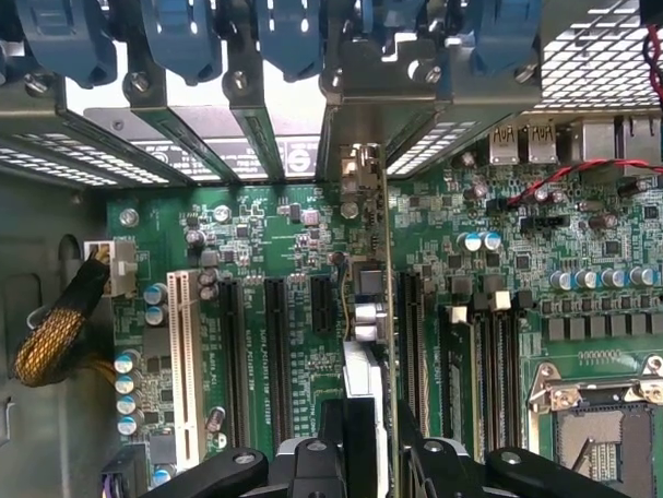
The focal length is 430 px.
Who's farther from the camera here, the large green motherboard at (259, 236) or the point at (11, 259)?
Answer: large green motherboard at (259, 236)
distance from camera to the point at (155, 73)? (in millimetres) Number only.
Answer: 88
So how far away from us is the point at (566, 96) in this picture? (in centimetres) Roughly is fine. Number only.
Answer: 15
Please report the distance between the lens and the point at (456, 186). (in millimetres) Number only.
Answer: 204
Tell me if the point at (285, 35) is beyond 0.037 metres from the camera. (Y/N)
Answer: Y
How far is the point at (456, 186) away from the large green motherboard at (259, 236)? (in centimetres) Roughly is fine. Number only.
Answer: 10
